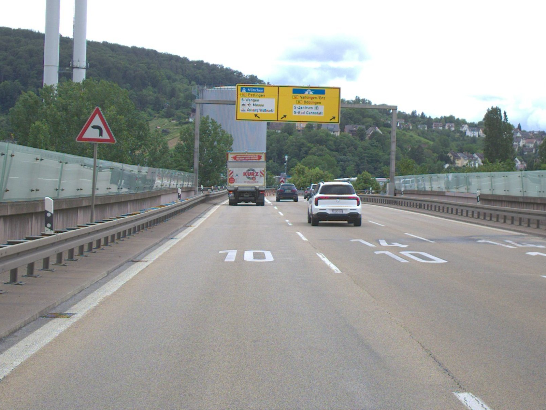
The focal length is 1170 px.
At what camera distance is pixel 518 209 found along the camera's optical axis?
4367 centimetres

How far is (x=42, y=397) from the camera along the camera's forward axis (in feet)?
27.5

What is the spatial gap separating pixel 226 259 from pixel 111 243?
2.89 meters

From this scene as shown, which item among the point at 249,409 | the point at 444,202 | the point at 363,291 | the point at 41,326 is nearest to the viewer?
the point at 249,409

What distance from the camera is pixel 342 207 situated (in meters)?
42.5

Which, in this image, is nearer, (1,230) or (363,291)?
(363,291)

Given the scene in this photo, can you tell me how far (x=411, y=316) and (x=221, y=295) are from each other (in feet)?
11.0

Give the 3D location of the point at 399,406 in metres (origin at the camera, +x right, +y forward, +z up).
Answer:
(0.90, 8.30, -1.41)

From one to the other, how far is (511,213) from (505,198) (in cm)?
757

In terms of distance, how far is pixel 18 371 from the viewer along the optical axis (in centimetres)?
965

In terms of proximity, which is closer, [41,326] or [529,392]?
[529,392]

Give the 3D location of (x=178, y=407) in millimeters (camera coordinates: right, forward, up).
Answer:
(-651, 8104, -1395)

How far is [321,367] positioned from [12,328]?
351 centimetres

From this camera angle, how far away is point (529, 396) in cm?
867

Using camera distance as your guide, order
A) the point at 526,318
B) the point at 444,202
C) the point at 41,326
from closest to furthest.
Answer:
the point at 41,326 < the point at 526,318 < the point at 444,202

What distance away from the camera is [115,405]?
8.22 meters

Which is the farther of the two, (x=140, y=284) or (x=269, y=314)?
(x=140, y=284)

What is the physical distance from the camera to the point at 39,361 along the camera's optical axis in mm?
10141

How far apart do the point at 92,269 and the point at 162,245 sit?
878cm

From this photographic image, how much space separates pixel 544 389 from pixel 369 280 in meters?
10.2

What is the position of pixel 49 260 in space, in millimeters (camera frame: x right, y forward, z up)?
(-3124, 16363, -776)

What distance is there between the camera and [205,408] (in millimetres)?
8182

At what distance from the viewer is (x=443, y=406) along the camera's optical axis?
824 cm
